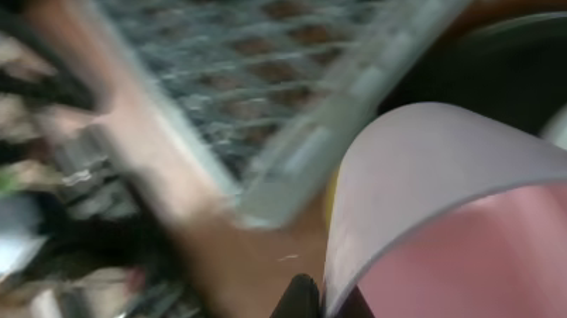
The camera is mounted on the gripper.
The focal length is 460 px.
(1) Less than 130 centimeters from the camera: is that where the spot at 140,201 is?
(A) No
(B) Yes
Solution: (B) Yes
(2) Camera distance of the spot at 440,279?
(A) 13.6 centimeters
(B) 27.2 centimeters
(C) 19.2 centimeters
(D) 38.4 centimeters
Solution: (A) 13.6 centimeters
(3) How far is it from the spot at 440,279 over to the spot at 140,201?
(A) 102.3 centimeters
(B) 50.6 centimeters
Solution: (B) 50.6 centimeters
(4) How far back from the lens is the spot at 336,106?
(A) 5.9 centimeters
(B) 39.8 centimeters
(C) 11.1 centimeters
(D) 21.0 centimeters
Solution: (B) 39.8 centimeters
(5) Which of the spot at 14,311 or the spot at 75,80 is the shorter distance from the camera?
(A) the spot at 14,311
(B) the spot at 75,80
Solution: (B) the spot at 75,80
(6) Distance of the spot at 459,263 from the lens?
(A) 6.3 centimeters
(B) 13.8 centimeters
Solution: (B) 13.8 centimeters
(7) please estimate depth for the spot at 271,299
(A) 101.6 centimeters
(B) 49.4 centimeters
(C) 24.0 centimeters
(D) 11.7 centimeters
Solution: (B) 49.4 centimeters
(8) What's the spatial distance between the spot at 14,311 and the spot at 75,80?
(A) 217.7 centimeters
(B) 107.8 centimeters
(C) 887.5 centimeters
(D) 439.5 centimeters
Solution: (A) 217.7 centimeters
